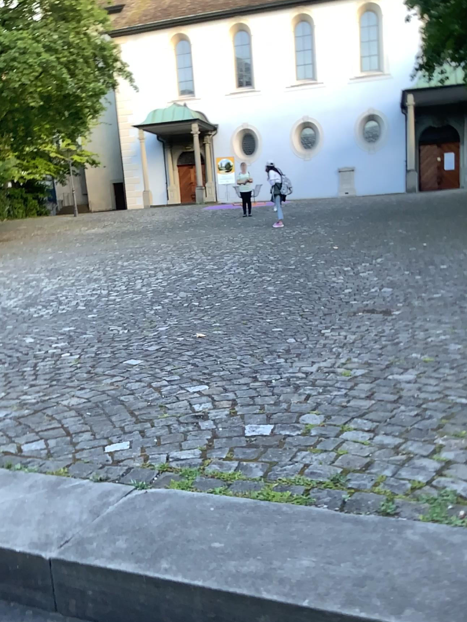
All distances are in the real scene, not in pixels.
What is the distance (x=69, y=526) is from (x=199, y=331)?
2.56 m

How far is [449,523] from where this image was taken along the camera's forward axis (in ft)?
4.13

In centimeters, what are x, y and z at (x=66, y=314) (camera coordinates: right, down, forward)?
(-141, 3, 490)

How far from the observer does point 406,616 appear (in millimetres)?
983

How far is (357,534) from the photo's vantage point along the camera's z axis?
49.2 inches

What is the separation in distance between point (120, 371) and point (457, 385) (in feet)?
5.43

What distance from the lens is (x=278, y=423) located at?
205cm

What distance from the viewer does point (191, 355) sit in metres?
3.26

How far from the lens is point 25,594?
1333 mm

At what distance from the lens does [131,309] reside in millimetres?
4923

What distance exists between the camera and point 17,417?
241 centimetres

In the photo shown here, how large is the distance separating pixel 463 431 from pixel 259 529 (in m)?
0.82

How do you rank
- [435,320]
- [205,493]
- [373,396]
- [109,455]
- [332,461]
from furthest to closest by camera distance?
1. [435,320]
2. [373,396]
3. [109,455]
4. [332,461]
5. [205,493]

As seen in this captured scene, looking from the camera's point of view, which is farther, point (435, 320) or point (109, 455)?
point (435, 320)

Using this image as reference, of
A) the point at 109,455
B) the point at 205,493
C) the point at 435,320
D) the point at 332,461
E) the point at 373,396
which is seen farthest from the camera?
the point at 435,320

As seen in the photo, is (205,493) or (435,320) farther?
(435,320)

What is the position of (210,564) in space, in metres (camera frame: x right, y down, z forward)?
(-0.05, 0.53, 1.19)

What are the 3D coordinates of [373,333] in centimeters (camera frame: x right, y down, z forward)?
(84, 14, 346)

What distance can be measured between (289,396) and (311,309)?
83.0 inches

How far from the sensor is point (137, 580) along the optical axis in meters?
1.19

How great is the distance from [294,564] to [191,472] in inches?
22.9

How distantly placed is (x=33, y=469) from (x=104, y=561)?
2.20ft
